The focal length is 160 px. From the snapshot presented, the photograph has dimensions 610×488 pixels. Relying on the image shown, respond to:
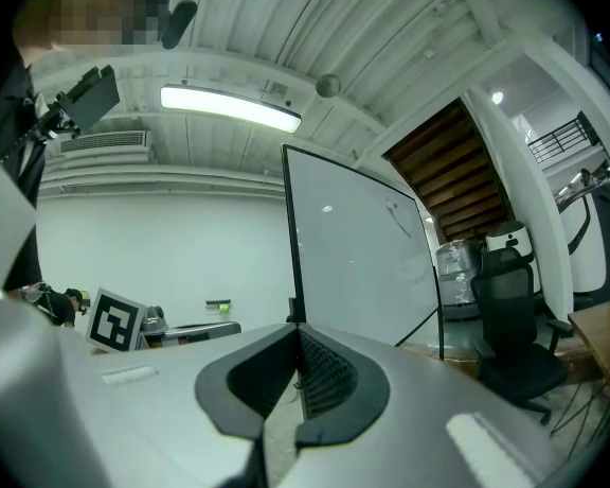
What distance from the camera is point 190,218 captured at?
6.033 ft

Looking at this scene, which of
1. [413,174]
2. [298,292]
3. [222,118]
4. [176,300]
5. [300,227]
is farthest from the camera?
[413,174]

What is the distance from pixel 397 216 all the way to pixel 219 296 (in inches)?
79.28

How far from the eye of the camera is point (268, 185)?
2.14 metres

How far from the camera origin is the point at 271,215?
240.9cm

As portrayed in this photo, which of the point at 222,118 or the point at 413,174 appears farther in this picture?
the point at 413,174

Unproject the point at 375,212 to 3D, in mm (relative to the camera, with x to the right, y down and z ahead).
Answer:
(354, -157, 765)

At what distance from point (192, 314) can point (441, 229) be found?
13.003 feet

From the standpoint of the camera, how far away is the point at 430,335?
5.015 ft

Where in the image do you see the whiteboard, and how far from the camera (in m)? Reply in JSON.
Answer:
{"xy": [360, 253], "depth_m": 0.623}

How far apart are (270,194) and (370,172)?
5.290 feet

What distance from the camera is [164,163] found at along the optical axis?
1623 mm

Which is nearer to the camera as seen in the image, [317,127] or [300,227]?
[300,227]

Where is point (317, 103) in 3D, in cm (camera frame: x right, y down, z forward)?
(13.8, -144.0, 133.8)

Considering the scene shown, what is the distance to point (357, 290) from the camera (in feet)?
1.84

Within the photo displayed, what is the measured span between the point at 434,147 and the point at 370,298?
7.233 feet

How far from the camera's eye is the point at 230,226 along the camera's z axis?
2074 millimetres

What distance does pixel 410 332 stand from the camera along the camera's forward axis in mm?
681
